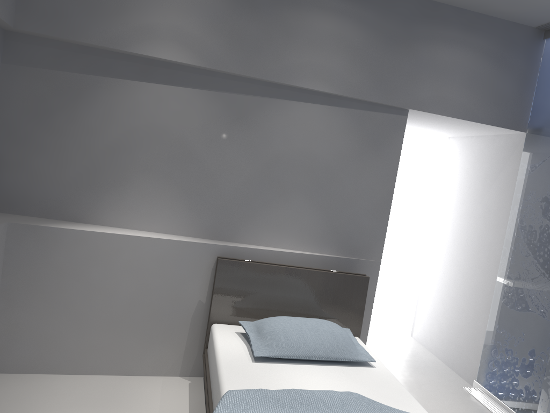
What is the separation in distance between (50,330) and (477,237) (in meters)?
3.26

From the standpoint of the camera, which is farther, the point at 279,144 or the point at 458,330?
the point at 458,330

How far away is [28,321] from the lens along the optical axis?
281 cm

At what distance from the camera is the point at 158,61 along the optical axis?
3.03 m

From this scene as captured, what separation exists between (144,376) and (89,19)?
2.23 meters

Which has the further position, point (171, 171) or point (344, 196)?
point (344, 196)

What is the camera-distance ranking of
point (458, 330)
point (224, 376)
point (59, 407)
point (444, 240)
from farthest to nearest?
point (444, 240) → point (458, 330) → point (59, 407) → point (224, 376)

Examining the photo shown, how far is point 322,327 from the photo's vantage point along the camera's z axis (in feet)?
9.13

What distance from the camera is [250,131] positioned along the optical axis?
318 cm

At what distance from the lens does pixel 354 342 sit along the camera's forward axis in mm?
2859

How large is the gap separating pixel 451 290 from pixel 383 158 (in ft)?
5.18

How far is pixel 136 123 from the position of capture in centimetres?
304

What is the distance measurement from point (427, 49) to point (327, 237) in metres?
1.48

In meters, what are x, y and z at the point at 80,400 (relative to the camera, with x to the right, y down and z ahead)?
(-1.08, 1.08, 2.65)

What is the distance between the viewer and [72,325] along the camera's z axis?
9.47 feet

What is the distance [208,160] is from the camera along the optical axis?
3152mm

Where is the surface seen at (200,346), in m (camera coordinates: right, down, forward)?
(-0.49, 0.92, 3.14)

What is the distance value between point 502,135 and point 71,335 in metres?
3.47

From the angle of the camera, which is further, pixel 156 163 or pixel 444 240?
pixel 444 240

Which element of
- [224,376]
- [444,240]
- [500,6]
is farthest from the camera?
[444,240]

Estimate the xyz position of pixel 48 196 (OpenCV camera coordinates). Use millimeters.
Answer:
(-1424, -63, 2996)

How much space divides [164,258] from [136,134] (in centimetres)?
81

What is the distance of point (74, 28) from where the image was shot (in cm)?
282
